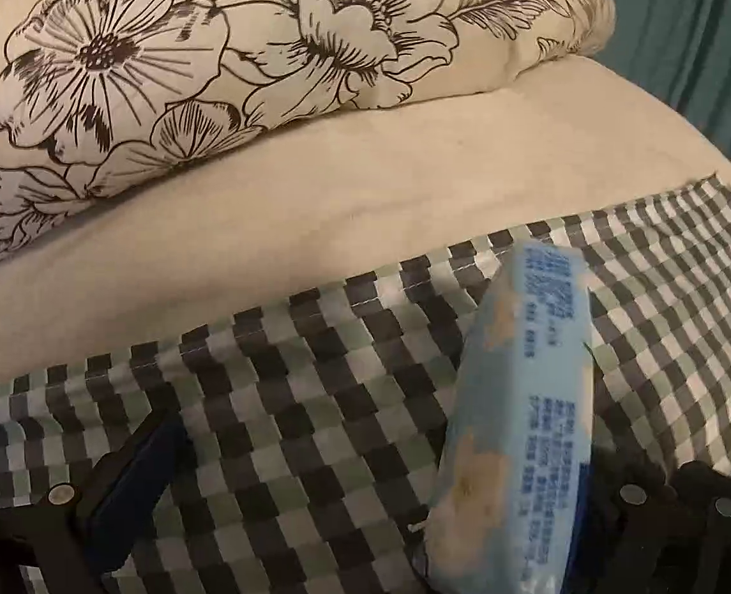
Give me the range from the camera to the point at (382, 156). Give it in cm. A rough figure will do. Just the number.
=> 18
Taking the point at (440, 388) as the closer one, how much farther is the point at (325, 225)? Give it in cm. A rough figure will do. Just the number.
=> 4
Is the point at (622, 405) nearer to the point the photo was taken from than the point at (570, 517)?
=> Nope
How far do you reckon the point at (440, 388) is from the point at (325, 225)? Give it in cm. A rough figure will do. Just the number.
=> 8
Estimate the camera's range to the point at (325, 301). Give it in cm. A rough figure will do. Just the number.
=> 12
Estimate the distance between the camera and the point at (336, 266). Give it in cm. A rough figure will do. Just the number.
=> 14
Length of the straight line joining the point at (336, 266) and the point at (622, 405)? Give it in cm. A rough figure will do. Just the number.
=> 11
